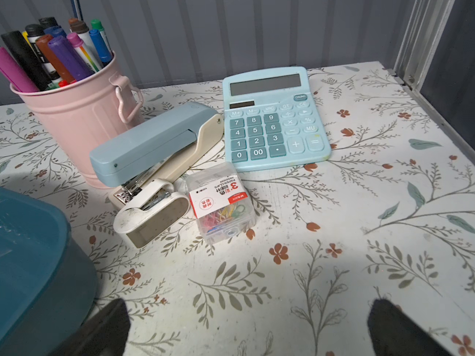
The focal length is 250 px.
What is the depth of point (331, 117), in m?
0.332
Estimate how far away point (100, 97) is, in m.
0.231
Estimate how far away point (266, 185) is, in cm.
26.3
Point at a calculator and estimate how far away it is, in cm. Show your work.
Position in the image: (274, 129)
Edges: (225, 124), (318, 112)
Apparent span = √((318 − 225)² + (124 − 112)²) = 94 px
True span ≈ 11.6 cm
Distance from the camera = focal length × true span / apparent span = 250 × 11.6 / 94 = 30.9 cm
